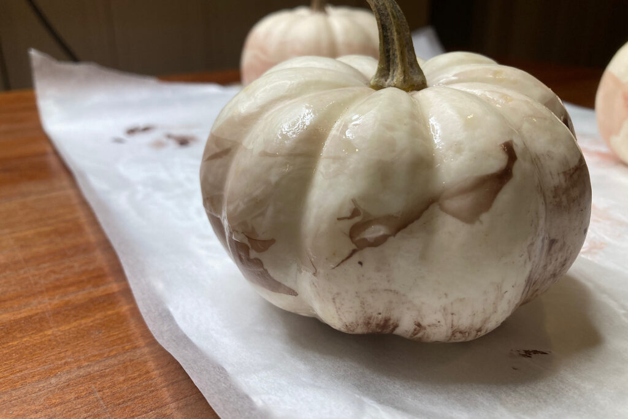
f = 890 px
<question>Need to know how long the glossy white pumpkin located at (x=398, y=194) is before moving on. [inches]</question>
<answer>3.5in.</answer>
